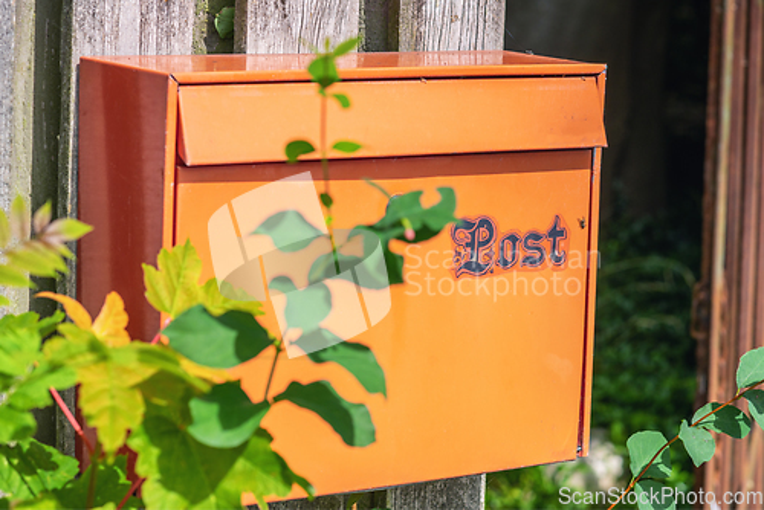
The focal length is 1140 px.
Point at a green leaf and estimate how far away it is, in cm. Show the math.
Location: (217, 338)
Edges: (162, 332), (272, 342)
Size in pixels = √((272 - 162)² + (342 - 332)²) = 110 px
Real size ≈ 6.5 cm
Distance from the camera = focal length · real size / size in pixels = 1140 · 6.5 / 110 = 67.4 cm
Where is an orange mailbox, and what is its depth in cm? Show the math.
Location: (459, 286)
Edges: (83, 89), (592, 341)
Size in pixels = √((592 - 83)² + (341 - 89)²) = 568 px
Real size ≈ 44.5 cm
Distance from the camera = focal length · real size / size in pixels = 1140 · 44.5 / 568 = 89.3 cm
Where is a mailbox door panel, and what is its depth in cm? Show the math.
Location: (439, 318)
Edges: (176, 242), (589, 355)
Size in pixels = √((589 - 176)² + (355 - 242)²) = 428 px
Real size ≈ 34.2 cm
Distance from the camera = focal length · real size / size in pixels = 1140 · 34.2 / 428 = 91.1 cm
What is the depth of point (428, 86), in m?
0.858
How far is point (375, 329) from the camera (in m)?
0.879
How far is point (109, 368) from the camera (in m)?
0.643
